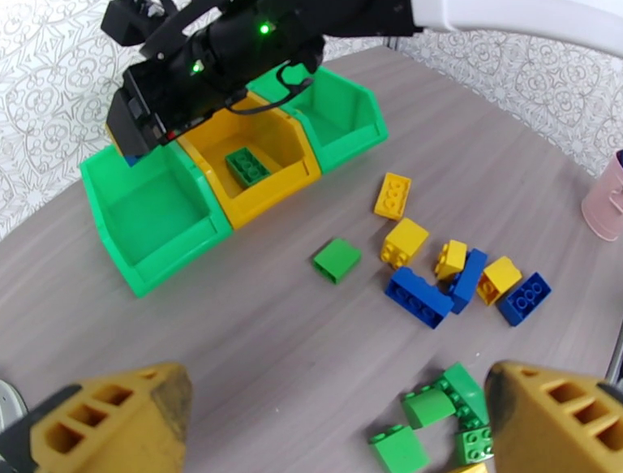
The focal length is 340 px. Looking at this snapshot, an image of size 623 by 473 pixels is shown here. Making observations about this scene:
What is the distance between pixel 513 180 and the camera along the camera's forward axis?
436mm

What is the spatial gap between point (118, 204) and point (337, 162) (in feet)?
0.952

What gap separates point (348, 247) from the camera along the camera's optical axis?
346 millimetres

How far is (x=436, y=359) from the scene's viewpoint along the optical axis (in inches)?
11.40

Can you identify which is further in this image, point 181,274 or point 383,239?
point 383,239

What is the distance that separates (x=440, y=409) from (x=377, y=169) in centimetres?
30.7

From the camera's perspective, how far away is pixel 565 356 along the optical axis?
0.907 ft

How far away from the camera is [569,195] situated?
0.424 meters

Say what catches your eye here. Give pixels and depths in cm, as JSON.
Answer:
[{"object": "loose legos", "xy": [417, 294], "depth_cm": 29.7}, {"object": "yellow bin", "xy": [263, 200], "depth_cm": 35.2}]

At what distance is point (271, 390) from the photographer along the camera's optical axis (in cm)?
27.4

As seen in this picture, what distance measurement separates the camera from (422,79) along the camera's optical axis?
60.4cm

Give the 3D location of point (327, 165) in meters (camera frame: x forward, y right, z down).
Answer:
(0.385, 0.018, -0.082)

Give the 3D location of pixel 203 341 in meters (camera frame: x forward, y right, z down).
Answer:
(0.299, -0.103, 0.099)

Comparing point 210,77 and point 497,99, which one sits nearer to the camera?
point 210,77

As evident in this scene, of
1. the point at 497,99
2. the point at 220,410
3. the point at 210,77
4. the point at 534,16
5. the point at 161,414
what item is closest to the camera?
the point at 161,414

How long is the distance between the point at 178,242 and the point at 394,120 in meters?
0.376

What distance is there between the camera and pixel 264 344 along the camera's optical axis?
0.983 ft

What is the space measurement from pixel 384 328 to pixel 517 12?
0.281 meters
